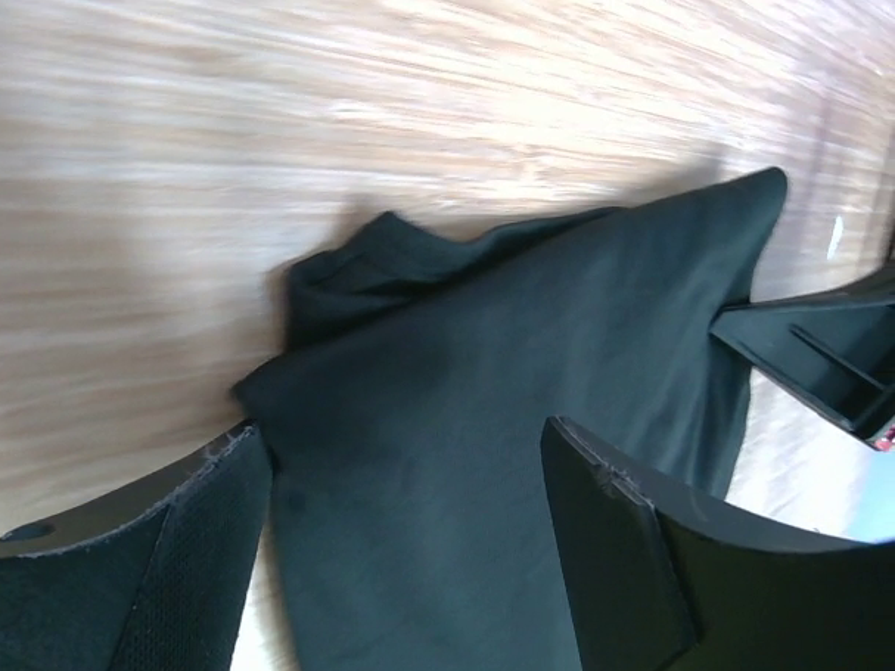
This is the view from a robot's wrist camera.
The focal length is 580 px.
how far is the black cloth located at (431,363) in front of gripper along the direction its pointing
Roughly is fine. 2 centimetres
